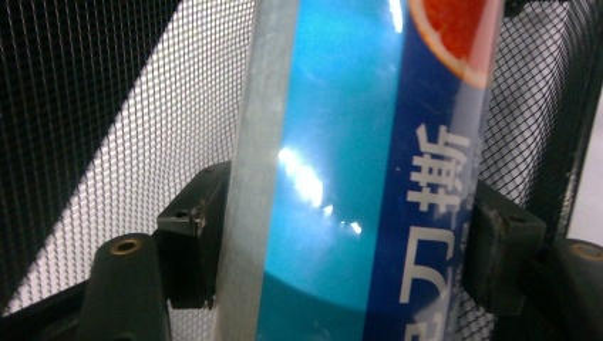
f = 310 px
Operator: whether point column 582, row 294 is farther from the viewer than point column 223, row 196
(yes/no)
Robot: no
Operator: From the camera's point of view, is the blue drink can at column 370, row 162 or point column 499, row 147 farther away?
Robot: Looks like point column 499, row 147.
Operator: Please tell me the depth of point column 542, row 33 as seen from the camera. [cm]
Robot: Roughly 15.7 cm from the viewpoint.
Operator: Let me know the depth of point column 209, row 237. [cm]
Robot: Maybe 7.2 cm.
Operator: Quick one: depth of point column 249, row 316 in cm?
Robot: 6.3 cm or so.
